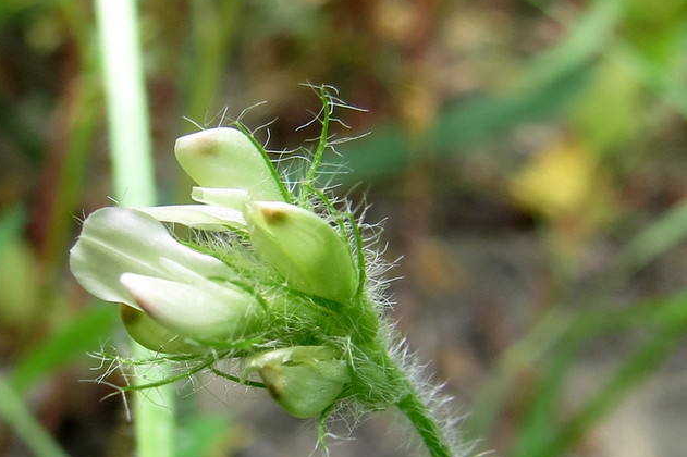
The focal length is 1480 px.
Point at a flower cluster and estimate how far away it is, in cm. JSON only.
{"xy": [241, 278], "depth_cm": 7.3}
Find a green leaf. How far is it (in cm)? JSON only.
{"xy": [491, 109], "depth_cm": 18.6}
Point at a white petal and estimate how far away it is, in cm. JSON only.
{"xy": [130, 251], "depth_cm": 7.2}
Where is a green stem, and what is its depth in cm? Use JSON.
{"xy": [22, 423], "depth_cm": 12.4}
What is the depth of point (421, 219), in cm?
19.5
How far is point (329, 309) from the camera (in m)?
0.073
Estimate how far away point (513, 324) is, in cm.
19.4
